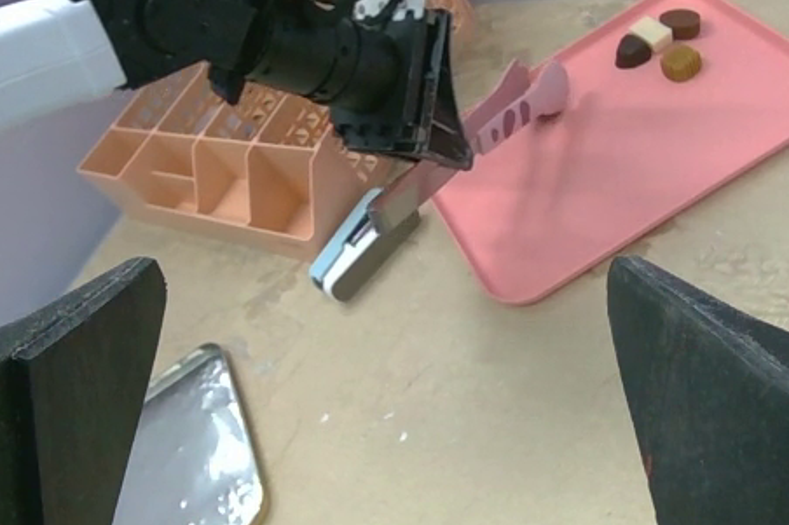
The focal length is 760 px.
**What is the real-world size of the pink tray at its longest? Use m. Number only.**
0.305

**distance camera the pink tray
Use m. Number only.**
0.603

